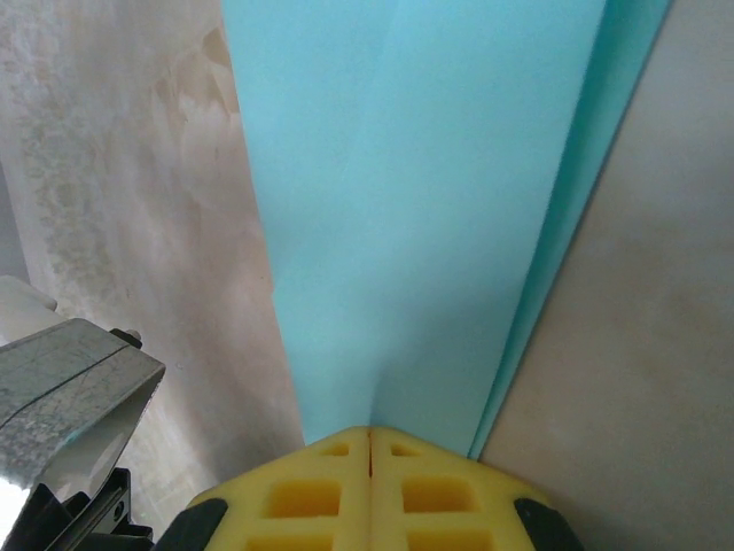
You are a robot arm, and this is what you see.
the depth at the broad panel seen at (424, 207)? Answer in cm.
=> 7.0 cm
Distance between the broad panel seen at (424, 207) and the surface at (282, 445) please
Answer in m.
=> 0.088 m
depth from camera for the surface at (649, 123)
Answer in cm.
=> 4.7 cm
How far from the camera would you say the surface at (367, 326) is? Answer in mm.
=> 88 mm
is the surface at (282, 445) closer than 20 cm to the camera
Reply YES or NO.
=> YES
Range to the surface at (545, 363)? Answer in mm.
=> 62 mm
